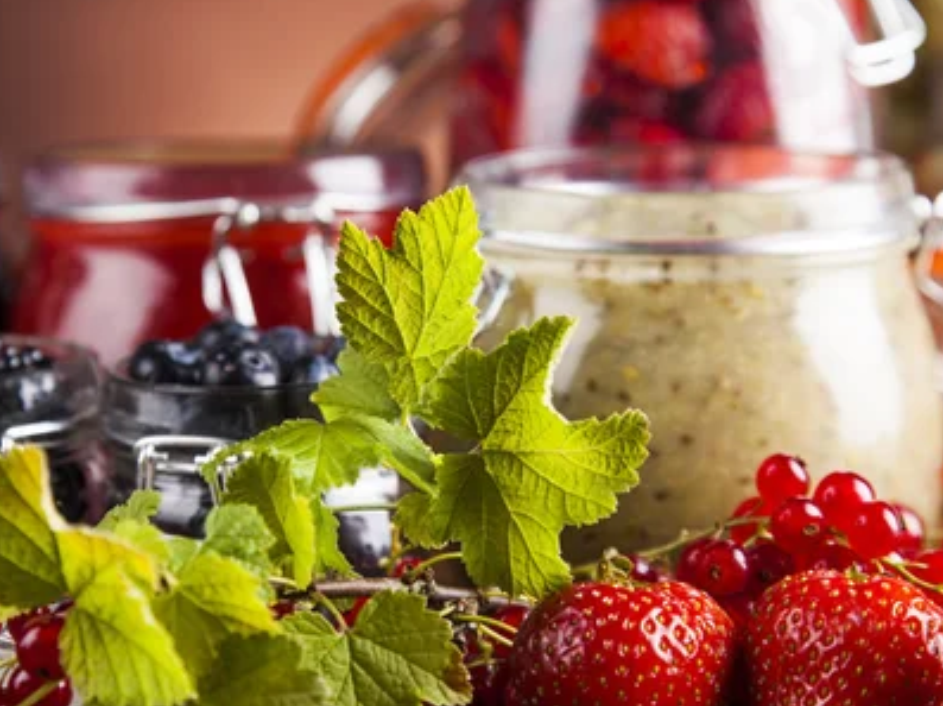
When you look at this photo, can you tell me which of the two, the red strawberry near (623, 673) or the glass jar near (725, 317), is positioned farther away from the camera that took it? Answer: The glass jar.
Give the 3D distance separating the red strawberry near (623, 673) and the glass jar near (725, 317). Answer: Approximately 0.109 m.
